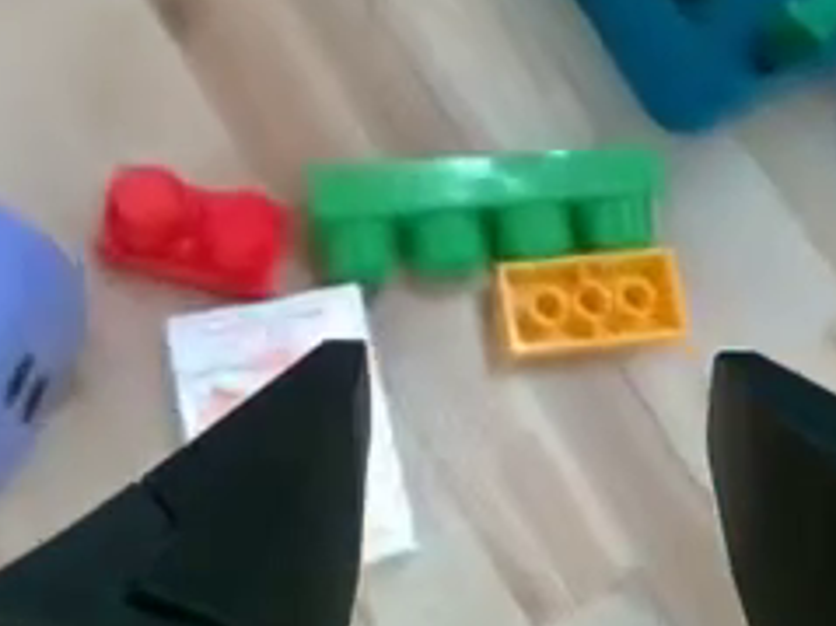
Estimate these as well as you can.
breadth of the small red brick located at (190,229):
0.036 m.
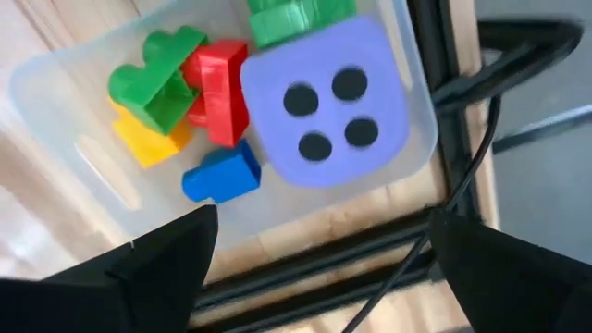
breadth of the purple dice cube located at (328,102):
0.076 m.
